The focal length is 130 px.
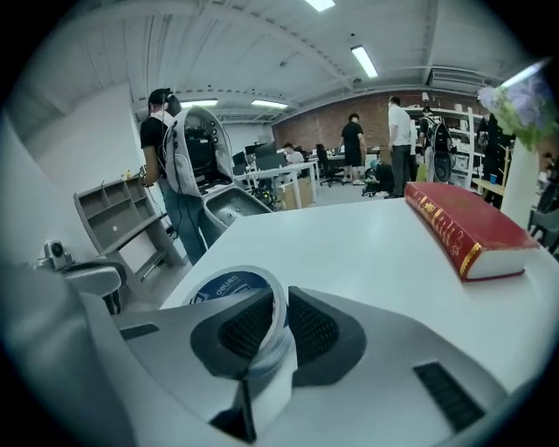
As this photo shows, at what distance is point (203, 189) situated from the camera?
0.612 metres

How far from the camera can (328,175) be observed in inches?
129.01

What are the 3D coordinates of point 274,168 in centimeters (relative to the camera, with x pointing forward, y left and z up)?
(215.5, 8.5, 94.1)

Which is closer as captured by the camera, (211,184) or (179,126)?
(179,126)

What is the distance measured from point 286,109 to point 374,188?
4161 mm

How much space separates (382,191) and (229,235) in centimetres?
285.1

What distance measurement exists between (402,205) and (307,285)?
0.320 meters

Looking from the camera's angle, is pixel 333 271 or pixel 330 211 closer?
pixel 333 271

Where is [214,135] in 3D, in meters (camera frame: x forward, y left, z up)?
(0.624, 0.368, 0.495)

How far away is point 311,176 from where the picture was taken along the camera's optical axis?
2273 mm

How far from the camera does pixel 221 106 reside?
2.762 metres

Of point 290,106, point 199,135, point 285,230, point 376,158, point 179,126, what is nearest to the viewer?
point 285,230

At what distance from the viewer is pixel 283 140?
4.844 m

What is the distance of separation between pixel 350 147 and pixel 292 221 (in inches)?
136.35

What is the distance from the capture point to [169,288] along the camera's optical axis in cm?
115.5

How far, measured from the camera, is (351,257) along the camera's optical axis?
0.180 meters

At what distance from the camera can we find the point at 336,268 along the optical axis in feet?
0.559
